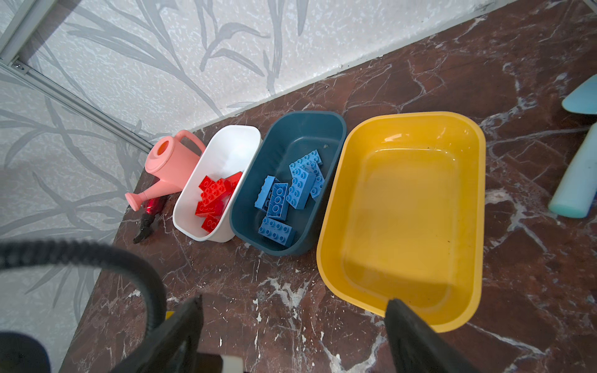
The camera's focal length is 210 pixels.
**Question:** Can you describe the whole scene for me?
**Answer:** Three open containers sit side by side on a dark reddish-brown marbled surface: a white one with red bricks, a dark teal one with blue bricks, and an empty yellow one. A pink watering can stands beside the white container, and pale teal objects are partly in view on the right. Behind them is a light wall with a grey leafy pattern, and dark parts of the gripper show at the bottom of the view.

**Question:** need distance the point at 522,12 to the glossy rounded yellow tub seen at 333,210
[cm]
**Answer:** 44.2

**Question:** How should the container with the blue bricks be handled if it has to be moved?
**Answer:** Grip it securely by the rim and keep it level so the bricks inside don't spill out.

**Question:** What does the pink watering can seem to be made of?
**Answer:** Most likely plastic.

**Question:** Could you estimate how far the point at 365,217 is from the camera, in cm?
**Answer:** 32.3

